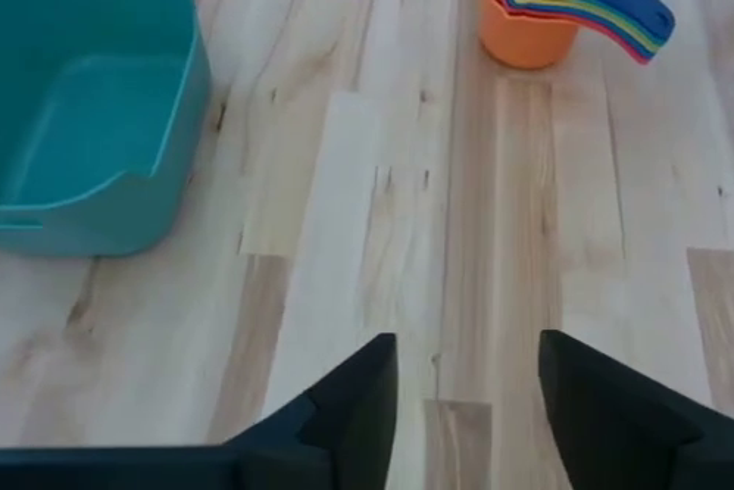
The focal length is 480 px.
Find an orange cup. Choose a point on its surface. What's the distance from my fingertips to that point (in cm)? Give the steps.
Where the fingertips would meet: at (467, 354), depth ~ 11.0 cm
Orange cup: at (528, 43), depth ~ 36.4 cm
Forward = object depth - fingertip depth = 36.4 - 11.0 = 25.4 cm
Right of the fingertips ~ 7.1 cm
Down from the fingertips ~ -19.3 cm
Total distance = sqrt(forward**2 + right**2 + down**2) = sqrt(25.4**2 + 7.1**2 + (-19.3)**2) = 32.7 cm
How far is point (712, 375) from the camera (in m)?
0.290
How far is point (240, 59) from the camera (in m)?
0.392
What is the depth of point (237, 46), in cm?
39.9
